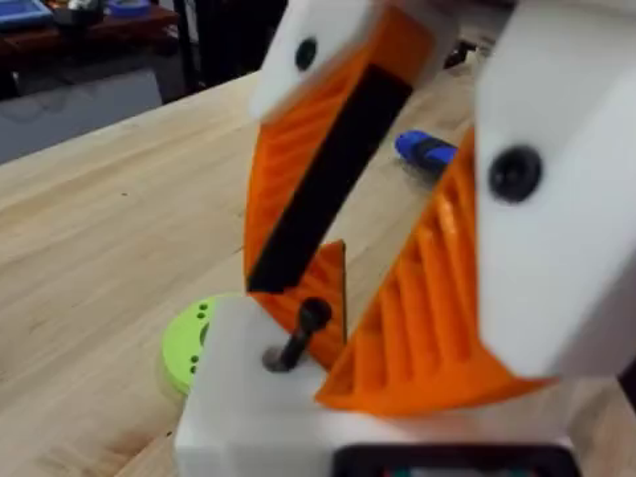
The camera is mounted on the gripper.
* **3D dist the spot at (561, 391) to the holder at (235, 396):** 30.6 cm
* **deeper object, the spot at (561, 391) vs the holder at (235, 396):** the spot at (561, 391)
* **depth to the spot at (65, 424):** 31.3 cm
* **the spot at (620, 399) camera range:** 32.9 cm
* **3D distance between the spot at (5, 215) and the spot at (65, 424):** 27.3 cm
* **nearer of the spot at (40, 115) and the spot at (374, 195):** the spot at (374, 195)
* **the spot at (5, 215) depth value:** 49.4 cm
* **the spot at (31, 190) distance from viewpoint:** 53.0 cm
